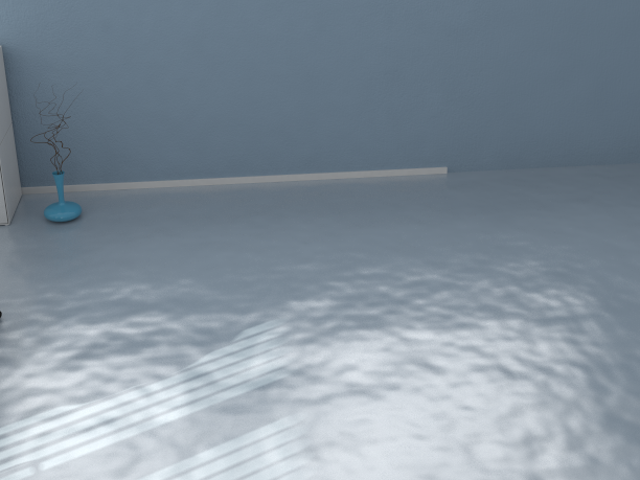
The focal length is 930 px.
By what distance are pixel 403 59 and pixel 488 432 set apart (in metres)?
3.35

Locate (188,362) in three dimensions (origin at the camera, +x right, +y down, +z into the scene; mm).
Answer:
(-699, 650, 5019)

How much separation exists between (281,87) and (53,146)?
1.75 metres

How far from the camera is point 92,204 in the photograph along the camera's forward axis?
6.85 meters

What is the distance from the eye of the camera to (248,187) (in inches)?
281

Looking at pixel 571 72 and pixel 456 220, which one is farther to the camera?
pixel 571 72

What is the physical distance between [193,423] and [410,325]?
143 cm

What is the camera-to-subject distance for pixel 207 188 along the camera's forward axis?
7.11m

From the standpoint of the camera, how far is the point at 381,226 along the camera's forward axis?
6512 millimetres

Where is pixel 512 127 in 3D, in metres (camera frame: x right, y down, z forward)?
(1.53, -0.90, 7.30)

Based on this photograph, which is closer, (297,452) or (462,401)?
(297,452)

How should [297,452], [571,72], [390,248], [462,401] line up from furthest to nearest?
[571,72]
[390,248]
[462,401]
[297,452]

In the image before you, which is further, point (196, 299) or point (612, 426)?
point (196, 299)

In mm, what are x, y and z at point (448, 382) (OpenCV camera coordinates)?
(665, 735, 4849)

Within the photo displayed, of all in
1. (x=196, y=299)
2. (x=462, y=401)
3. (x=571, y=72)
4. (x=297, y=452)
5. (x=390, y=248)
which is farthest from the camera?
(x=571, y=72)

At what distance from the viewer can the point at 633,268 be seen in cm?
596

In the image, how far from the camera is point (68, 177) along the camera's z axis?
7.01 meters

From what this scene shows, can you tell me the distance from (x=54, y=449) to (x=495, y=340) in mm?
2383

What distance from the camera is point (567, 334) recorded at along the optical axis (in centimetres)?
526

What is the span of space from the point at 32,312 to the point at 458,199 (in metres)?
3.16

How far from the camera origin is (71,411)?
15.2ft

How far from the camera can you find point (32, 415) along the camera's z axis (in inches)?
182

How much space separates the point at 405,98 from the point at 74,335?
316 cm
